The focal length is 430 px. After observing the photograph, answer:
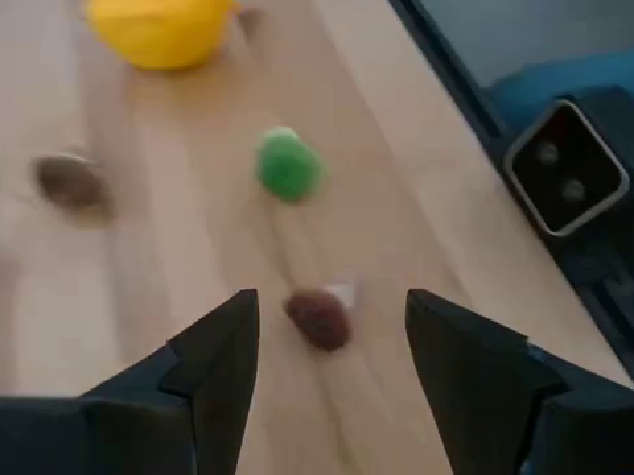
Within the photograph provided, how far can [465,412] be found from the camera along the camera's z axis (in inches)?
3.15

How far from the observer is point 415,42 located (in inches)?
9.94

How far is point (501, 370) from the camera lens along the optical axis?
6.8 centimetres

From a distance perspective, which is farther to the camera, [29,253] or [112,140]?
[112,140]

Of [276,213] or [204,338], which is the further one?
[276,213]

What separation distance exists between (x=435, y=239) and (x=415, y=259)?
0.046 ft

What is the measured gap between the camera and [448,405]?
0.09 metres

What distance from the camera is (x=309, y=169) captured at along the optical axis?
18.9cm

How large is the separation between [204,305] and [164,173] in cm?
7.0

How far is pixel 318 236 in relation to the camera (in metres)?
0.19

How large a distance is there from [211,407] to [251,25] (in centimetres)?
24.1

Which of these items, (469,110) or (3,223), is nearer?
(3,223)

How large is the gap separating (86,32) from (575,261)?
0.928 ft

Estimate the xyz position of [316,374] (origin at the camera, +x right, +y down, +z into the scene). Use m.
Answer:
(0.000, 0.052, 0.162)

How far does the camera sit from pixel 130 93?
0.22m

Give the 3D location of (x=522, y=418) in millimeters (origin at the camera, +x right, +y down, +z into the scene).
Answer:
(30, 26, 63)

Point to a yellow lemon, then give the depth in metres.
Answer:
[161, 27], 0.199 metres

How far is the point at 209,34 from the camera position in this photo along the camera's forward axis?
8.30 inches
